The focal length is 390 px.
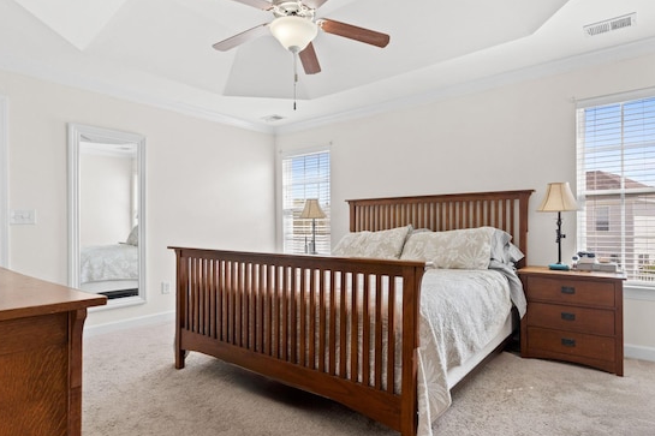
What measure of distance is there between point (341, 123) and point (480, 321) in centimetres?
333

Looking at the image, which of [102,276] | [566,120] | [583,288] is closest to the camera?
[583,288]

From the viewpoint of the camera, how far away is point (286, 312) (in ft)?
7.48

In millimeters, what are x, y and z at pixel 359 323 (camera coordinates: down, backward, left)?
(536, -1949, -167)

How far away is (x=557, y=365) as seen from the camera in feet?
9.22

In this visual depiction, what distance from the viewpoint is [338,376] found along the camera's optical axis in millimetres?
2002

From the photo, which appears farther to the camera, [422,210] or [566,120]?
[422,210]

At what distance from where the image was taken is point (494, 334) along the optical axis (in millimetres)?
2635

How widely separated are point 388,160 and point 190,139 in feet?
7.83

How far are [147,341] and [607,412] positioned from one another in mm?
3612

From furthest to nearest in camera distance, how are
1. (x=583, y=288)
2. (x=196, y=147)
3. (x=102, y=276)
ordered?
(x=196, y=147)
(x=102, y=276)
(x=583, y=288)

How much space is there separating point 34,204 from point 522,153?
4449 mm

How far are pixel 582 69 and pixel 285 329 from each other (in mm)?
3256

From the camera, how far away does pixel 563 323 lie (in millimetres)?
2836

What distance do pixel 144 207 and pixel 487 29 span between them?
3745mm

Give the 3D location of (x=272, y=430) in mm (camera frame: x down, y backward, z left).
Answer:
(1113, -2031, 286)

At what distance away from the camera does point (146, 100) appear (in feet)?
14.3

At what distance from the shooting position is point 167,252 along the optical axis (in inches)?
179

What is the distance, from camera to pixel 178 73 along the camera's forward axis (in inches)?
151

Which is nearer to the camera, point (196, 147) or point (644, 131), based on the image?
point (644, 131)

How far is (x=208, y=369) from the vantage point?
2911mm

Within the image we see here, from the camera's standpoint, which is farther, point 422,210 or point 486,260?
point 422,210

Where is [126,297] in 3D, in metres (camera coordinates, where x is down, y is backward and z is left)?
(0.84, -4.23, 2.11)
